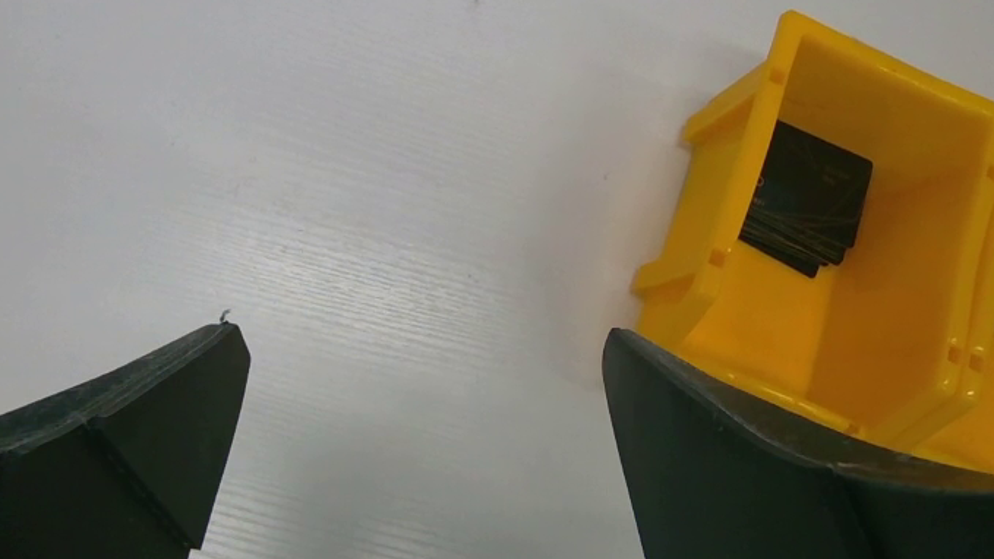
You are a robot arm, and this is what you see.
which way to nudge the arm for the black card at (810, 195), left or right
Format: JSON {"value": "right"}
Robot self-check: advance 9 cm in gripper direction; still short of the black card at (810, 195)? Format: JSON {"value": true}
